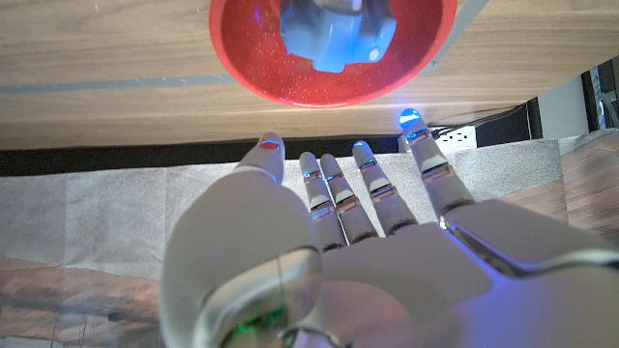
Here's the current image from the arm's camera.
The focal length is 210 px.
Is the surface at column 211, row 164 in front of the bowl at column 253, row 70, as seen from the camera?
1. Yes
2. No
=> 2. No
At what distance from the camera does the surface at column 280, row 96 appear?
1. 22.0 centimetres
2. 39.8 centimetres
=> 1. 22.0 centimetres
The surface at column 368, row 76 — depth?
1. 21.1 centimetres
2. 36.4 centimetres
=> 1. 21.1 centimetres
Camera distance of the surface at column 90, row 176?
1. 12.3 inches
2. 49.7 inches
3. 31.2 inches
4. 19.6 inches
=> 4. 19.6 inches
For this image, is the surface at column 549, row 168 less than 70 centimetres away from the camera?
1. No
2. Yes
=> 2. Yes
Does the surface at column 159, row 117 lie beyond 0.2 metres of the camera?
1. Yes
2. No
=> 1. Yes
